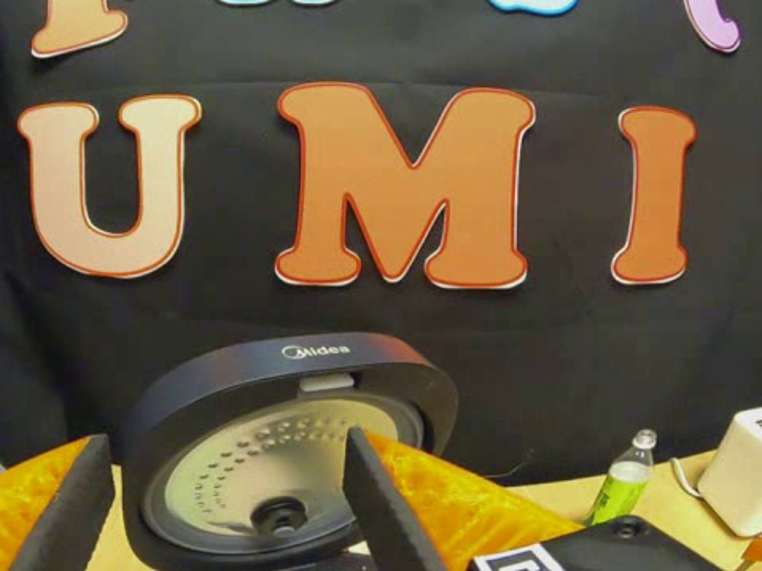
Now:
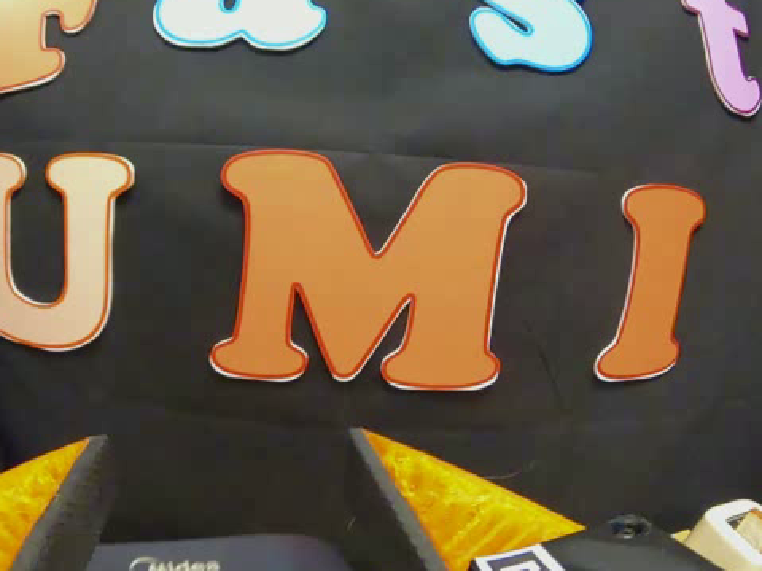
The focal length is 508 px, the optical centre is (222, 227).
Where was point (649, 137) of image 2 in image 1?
[639, 68]
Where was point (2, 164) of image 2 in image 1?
[76, 112]
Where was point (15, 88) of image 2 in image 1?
[83, 46]
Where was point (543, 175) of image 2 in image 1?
[548, 98]
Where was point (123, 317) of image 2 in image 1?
[193, 239]
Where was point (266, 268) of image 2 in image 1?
[320, 182]
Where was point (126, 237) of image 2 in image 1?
[195, 166]
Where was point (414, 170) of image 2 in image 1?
[439, 96]
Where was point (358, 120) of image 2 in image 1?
[389, 57]
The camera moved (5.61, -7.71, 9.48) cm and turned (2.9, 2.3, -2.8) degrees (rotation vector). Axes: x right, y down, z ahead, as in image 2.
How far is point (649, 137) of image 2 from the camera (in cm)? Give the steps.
Match in image 1: (639, 68)
Lens distortion: too large to triangulate
Depth ≈ 45.2 cm
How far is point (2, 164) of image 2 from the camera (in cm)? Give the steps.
Match in image 1: (76, 112)
Lens distortion: too large to triangulate
Depth ≈ 67.0 cm
